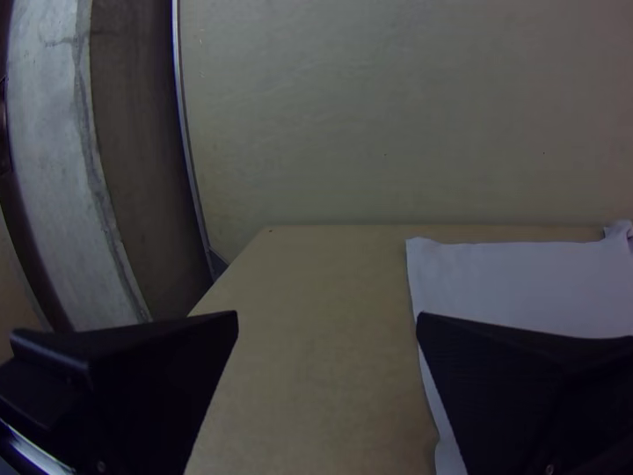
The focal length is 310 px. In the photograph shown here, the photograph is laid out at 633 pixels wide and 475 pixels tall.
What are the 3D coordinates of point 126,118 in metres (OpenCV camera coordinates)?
(-0.357, -0.223, 0.455)

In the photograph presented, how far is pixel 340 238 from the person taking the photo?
488mm

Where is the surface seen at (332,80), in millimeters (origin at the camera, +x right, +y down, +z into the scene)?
(27, -284, 498)

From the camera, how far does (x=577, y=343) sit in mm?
46

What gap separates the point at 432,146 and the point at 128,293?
0.650 meters

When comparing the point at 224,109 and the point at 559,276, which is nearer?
the point at 559,276

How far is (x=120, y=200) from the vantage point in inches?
18.67

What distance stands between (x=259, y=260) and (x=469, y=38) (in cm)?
53.8

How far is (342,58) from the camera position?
18.76 inches

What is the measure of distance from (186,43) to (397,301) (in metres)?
0.623

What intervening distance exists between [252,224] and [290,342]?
0.402 metres

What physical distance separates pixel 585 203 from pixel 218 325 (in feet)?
2.391

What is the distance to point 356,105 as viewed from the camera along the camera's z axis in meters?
0.511

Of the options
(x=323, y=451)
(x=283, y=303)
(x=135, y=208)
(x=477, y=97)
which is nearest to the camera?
(x=323, y=451)

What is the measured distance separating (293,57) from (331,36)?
0.081m

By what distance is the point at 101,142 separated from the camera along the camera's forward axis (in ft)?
1.353

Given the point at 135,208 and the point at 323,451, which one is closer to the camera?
the point at 323,451

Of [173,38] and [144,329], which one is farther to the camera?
[173,38]

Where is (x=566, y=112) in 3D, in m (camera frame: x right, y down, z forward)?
(0.495, -0.254, 0.412)

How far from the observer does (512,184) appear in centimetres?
50.0

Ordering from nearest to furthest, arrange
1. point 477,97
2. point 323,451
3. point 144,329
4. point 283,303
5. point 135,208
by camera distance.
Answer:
1. point 144,329
2. point 323,451
3. point 283,303
4. point 477,97
5. point 135,208

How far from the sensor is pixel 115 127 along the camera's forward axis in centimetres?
43.6

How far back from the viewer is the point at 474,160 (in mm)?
504
